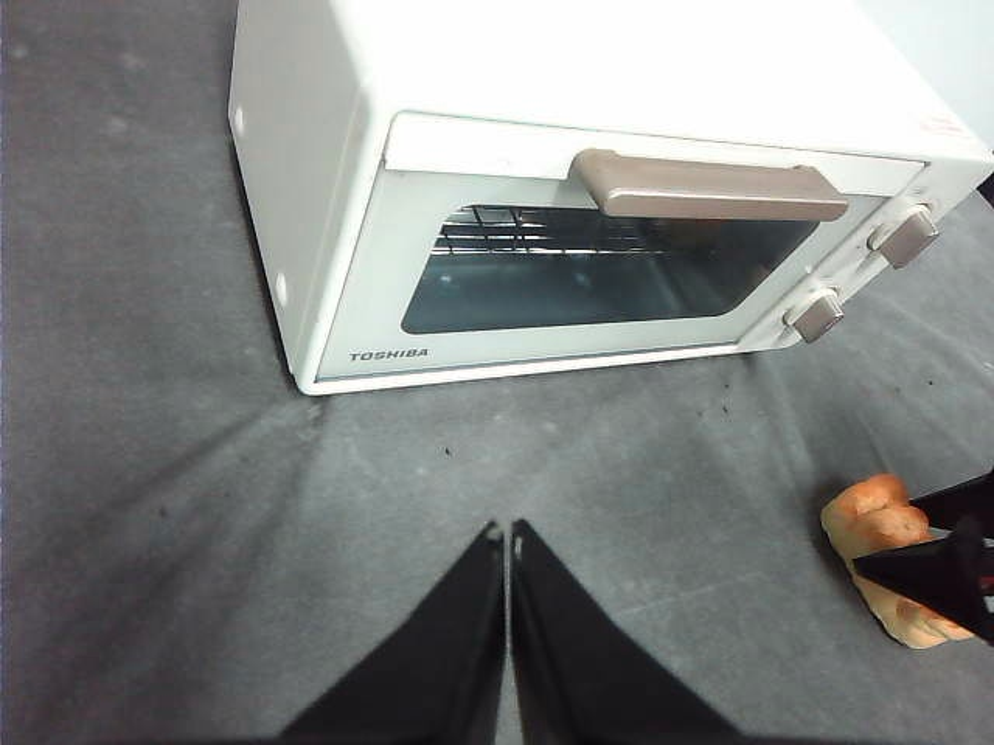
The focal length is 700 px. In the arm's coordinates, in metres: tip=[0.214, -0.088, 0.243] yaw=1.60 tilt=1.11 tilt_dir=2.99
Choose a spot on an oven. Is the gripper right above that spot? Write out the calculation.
Oven: pixel (622, 204)
Where the gripper would land: below the image
Gap right in the image ≈ 0.053 m
Gap up in the image ≈ 0.160 m
Image right, in the arm's axes = (cos(yaw), sin(yaw)) = (cos(1.60), sin(1.60)) = (-0.029, 1.000)
Image up, in the arm's axes = (-sin(yaw), cos(yaw)) = (-1.000, -0.029)
Move = gap right × image right + gap up × image up = 0.053 × (-0.029, 1.000) + 0.160 × (-1.000, -0.029) = (-0.162, 0.048) m
Target = tip + move = (0.214, -0.088) + (-0.162, 0.048) = (0.052, -0.040) m
Distance to move = √((-0.162)² + 0.048²) = 0.169 m
Lined up (within 0.02 m)? 0.169 ≥ 0.02, so no
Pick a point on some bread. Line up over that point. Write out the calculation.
Bread: pixel (873, 520)
Where the gripper would land: below the image
Gap right in the image ≈ 0.302 m
Gap up in the image ≈ 0.159 m
Image right, in the arm's axes = (cos(yaw), sin(yaw)) = (cos(1.60), sin(1.60)) = (-0.029, 1.000)
Image up, in the arm's axes = (-sin(yaw), cos(yaw)) = (-1.000, -0.029)
Move = gap right × image right + gap up × image up = 0.302 × (-0.029, 1.000) + 0.159 × (-1.000, -0.029) = (-0.168, 0.297) m
Target = tip + move = (0.214, -0.088) + (-0.168, 0.297) = (0.046, 0.209) m
Distance to move = √((-0.168)² + 0.297²) = 0.341 m
Already lined up (within 0.02 m)? 0.341 ≥ 0.02, so no
